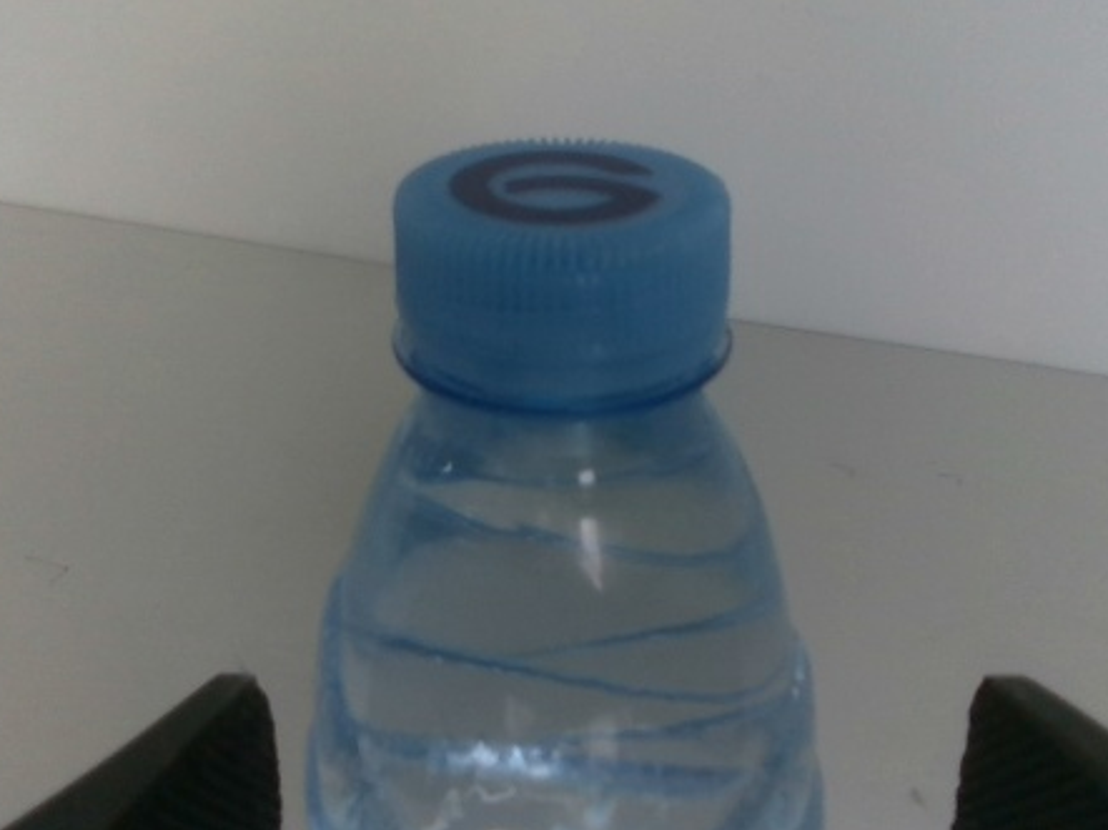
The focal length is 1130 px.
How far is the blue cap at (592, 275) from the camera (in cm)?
43.7
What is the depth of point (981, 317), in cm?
43.4
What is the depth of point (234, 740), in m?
0.105
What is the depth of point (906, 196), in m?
0.416
